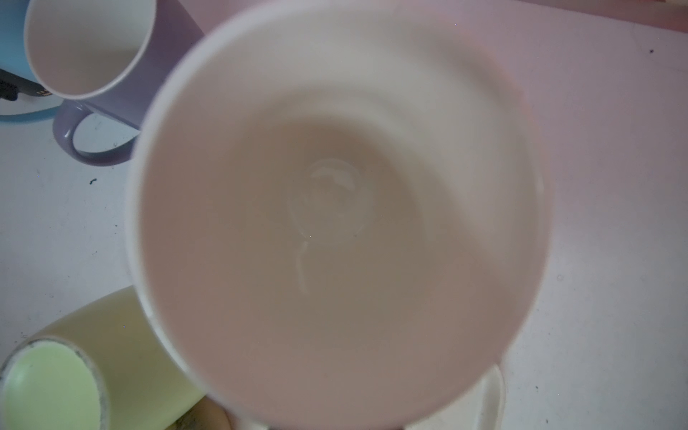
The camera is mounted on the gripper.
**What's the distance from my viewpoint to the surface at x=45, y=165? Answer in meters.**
0.240 m

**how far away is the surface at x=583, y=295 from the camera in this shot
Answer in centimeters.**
16.5 cm

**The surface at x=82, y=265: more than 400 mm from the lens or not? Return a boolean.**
False

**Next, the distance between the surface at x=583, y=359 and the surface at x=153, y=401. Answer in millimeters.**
260 mm

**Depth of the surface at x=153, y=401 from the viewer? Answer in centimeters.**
11.2 cm

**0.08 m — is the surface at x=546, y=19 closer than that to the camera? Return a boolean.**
False

